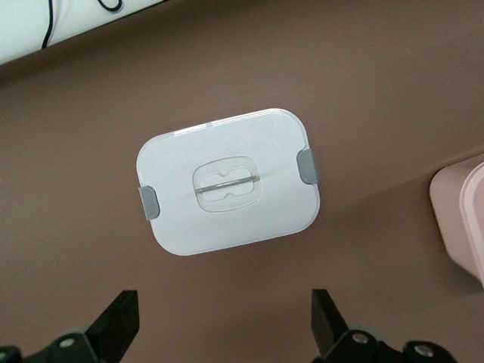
If you stood in front of the camera looking at it, would the grey clip at (x=147, y=192) be on your left? -> no
In standard image pixel coordinates, would the check x(the grey clip at (x=147, y=192)) < x(the lid at (x=231, y=181)) pass? -> yes
